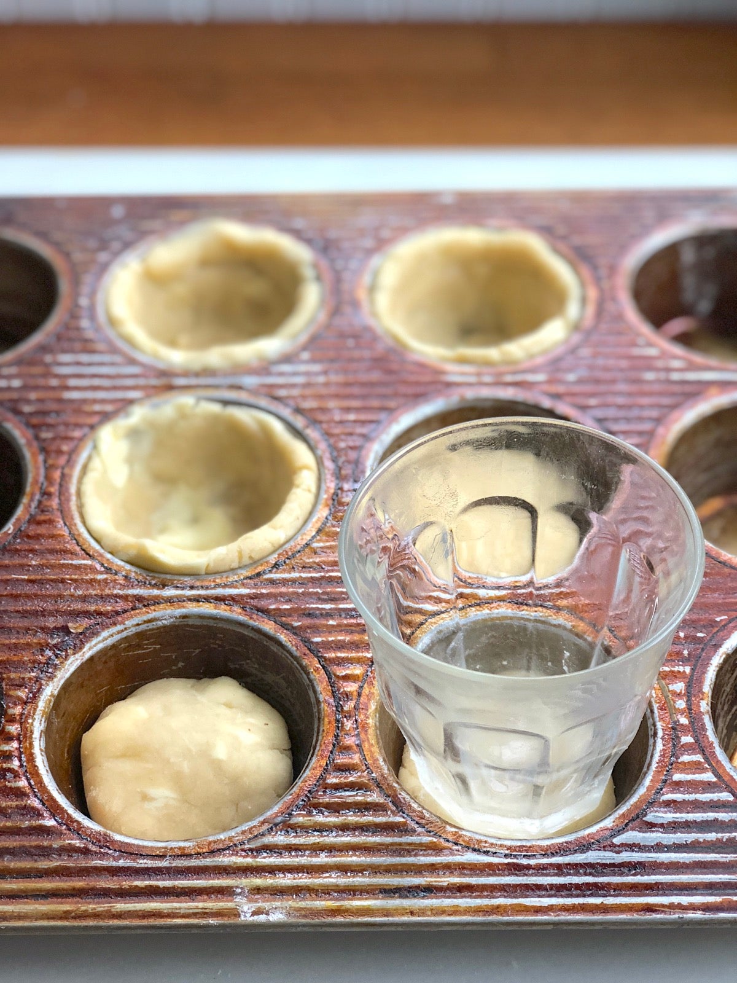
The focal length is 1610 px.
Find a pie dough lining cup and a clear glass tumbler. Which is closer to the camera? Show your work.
Pie dough lining cup: at (196, 486), depth ≈ 44.8 cm
Clear glass tumbler: at (519, 609), depth ≈ 38.2 cm
Comparison: 38.2 < 44.8
Answer: clear glass tumbler
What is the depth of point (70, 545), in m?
0.397
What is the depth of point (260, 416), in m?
0.426
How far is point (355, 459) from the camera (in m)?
0.415
